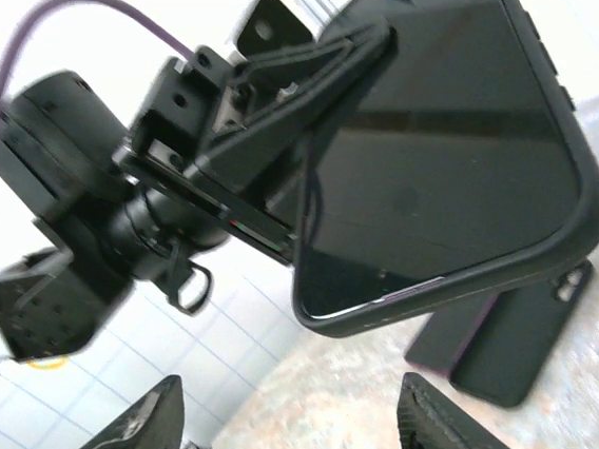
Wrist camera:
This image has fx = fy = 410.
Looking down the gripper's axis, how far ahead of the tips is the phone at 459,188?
about 1.4 cm
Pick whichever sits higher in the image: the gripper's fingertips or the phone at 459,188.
the phone at 459,188
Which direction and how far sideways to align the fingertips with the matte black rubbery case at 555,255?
right 4.3 cm
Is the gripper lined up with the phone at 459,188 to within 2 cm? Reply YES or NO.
NO
